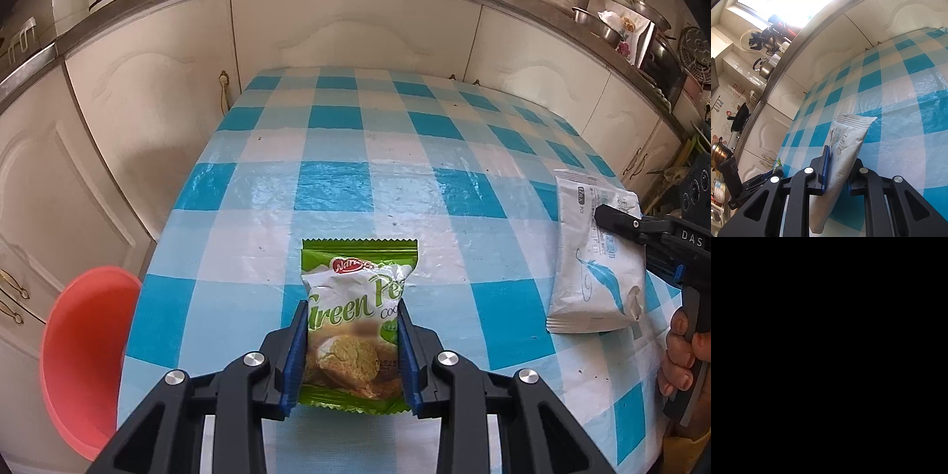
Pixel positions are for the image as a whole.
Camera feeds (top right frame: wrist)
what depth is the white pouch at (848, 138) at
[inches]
Around 3.4 inches.
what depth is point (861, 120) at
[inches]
Around 3.6 inches.
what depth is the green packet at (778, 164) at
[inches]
Around 9.3 inches.
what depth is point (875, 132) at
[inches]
Around 5.5 inches.
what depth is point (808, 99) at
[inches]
Around 18.4 inches.
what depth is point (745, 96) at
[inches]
Around 43.5 inches.
